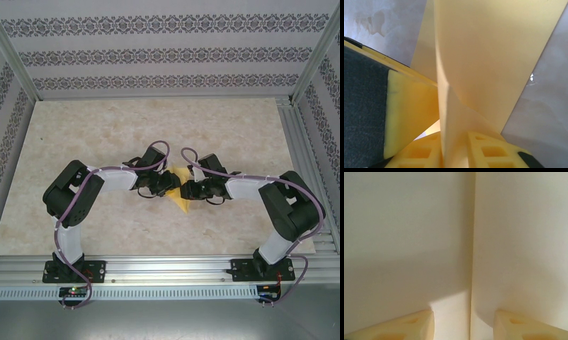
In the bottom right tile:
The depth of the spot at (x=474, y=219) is 9.6 cm.
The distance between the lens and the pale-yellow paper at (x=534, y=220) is 9.3 cm.
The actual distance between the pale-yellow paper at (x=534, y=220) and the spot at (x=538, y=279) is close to 2.7 cm.
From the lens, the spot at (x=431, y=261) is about 8.4 cm away.
